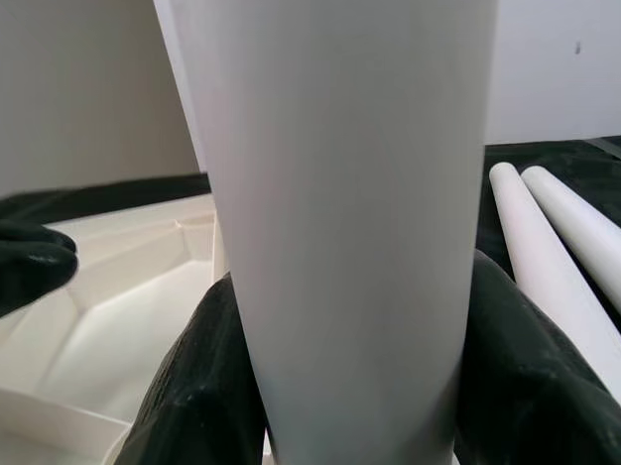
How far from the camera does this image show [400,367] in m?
0.056

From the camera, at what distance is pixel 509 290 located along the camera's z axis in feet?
0.214

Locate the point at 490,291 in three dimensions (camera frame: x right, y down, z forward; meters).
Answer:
(0.029, 0.010, 0.064)

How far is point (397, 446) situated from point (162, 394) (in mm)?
36

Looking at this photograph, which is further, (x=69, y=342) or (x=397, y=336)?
(x=69, y=342)

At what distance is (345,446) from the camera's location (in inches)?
2.38

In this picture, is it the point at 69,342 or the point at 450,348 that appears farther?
the point at 69,342

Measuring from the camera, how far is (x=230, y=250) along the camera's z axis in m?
0.059

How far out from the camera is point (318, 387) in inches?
2.24

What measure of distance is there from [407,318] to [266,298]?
19 millimetres

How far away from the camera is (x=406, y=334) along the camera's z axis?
54 mm

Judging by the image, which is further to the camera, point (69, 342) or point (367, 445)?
point (69, 342)

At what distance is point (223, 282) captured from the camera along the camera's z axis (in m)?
0.076

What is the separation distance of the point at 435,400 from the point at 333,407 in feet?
0.052

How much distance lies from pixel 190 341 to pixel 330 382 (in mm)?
23

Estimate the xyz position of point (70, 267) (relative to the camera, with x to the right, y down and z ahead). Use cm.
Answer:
(-8.9, 1.3, 15.0)

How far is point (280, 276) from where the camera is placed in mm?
54

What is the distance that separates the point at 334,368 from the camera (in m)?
0.055

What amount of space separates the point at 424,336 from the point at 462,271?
0.036 ft

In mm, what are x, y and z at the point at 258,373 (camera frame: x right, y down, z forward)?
(-8, 22, 63)

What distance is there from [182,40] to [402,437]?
0.069m
